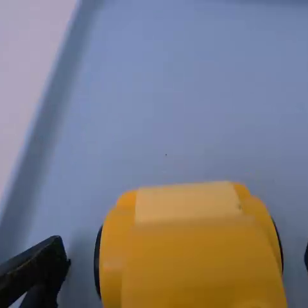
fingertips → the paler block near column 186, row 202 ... 0.024m.
